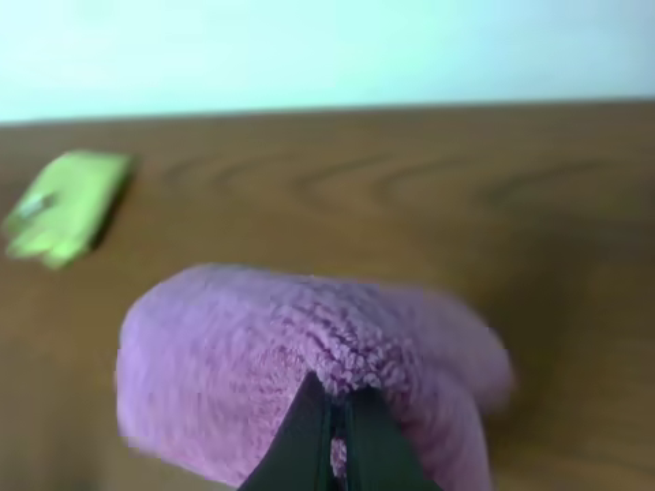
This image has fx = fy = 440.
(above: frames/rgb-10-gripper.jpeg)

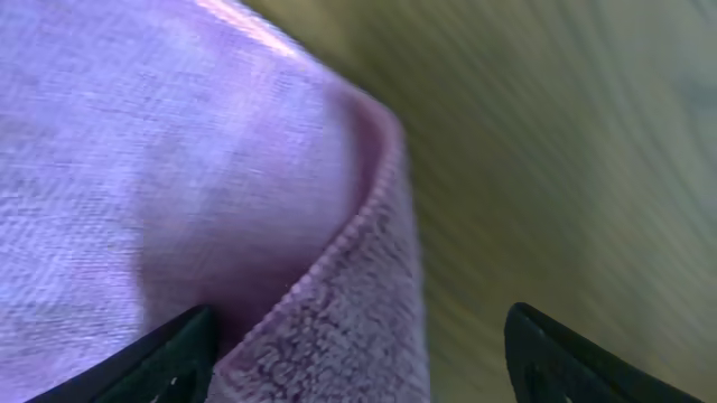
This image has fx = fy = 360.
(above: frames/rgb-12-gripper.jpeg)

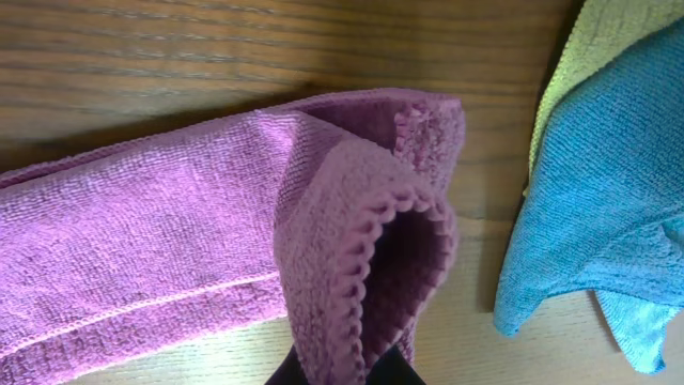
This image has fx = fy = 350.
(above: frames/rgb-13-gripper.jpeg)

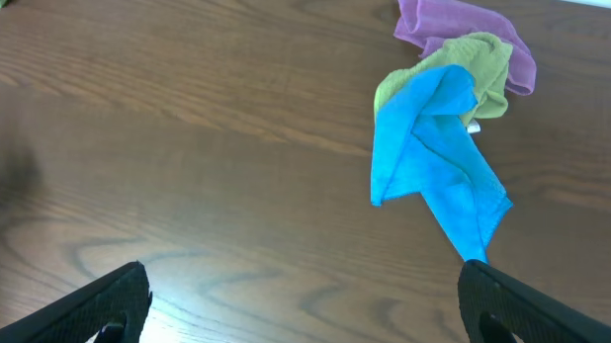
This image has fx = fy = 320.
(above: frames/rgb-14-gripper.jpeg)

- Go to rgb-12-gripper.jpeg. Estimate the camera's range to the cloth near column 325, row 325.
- 0.104 m
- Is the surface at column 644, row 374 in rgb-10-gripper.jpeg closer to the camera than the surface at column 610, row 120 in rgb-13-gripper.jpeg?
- no
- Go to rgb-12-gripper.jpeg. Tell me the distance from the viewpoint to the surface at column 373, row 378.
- 0.114 m
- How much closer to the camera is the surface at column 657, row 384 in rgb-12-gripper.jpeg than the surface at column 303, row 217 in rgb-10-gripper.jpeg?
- 0.412 m
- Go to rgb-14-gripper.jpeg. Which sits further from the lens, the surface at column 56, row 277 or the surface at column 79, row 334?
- the surface at column 56, row 277
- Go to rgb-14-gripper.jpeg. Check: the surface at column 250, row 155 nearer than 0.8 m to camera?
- yes
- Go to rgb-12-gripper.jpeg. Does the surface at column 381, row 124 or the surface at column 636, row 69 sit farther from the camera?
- the surface at column 636, row 69
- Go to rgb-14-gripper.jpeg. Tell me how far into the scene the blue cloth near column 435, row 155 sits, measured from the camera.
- 0.427 m
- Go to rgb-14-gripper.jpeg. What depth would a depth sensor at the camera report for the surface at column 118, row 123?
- 0.485 m
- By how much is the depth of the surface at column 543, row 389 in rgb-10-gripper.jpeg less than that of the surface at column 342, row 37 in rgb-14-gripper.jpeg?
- 0.203 m
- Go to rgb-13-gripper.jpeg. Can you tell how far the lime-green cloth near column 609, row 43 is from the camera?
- 0.142 m
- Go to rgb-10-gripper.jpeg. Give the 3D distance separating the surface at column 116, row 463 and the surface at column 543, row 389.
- 0.391 m
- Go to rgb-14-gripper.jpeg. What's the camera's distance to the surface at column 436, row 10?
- 0.490 m
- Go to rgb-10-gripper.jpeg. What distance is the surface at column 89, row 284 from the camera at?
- 0.550 m
